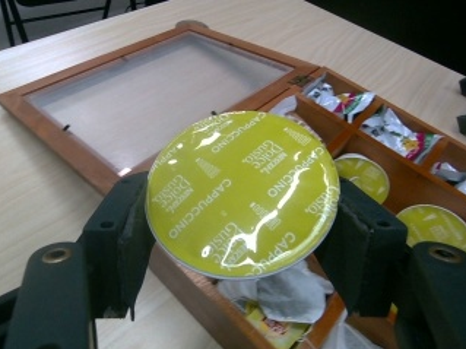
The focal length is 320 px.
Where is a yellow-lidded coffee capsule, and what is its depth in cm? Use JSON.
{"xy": [244, 190], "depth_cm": 8.7}
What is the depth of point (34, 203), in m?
0.245
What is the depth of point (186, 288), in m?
0.186
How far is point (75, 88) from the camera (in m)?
0.324
